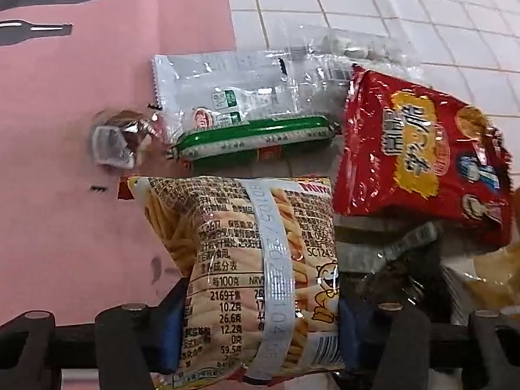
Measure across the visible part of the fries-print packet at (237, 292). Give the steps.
Real span ≈ 6.2 cm
Edge pixels: (228, 178), (245, 379)
Span in the image = sqrt((245 - 228)^2 + (379 - 178)^2) = 202 px
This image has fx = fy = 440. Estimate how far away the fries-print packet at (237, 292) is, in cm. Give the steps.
Distance from the camera = focal length * real span / span in the image = 440 * 6.2 / 202 = 13.5 cm
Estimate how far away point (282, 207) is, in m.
0.137
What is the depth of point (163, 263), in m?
0.209
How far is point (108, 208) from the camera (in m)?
0.217
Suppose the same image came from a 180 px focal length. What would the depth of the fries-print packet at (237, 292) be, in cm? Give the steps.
Distance from the camera = focal length * real span / span in the image = 180 * 6.2 / 202 = 5.5 cm
